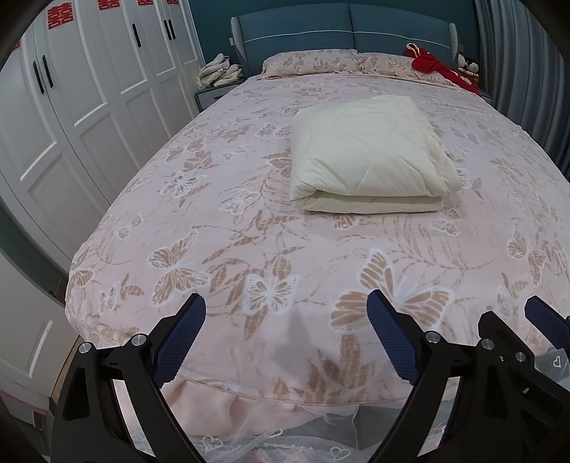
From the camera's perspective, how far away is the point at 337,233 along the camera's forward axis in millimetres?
307

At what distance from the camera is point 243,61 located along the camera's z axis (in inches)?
56.14

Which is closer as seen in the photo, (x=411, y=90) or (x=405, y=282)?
(x=405, y=282)

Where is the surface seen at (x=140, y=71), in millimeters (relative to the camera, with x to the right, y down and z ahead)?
(-964, -1062, 924)

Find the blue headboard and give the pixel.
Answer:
(341, 30)

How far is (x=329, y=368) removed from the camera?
0.635 feet

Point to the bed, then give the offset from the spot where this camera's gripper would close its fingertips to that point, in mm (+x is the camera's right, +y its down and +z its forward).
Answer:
(213, 221), offset (-122, -51, 232)

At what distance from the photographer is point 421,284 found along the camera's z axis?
230 millimetres

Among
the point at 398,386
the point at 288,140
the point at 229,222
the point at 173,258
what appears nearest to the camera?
the point at 398,386

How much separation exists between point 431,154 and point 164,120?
1.668m

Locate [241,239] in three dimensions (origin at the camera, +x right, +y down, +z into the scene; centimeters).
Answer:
(-6.6, 1.2, 32.7)

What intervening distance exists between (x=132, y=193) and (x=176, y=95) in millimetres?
1403

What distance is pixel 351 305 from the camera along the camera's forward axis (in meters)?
0.232

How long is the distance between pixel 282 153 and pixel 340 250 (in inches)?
11.61

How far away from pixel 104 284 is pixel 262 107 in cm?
78.5

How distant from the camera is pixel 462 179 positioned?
34.6 centimetres

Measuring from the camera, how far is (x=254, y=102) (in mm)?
830

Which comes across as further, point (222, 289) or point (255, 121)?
point (255, 121)

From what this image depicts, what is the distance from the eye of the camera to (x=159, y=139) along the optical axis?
1.282 metres
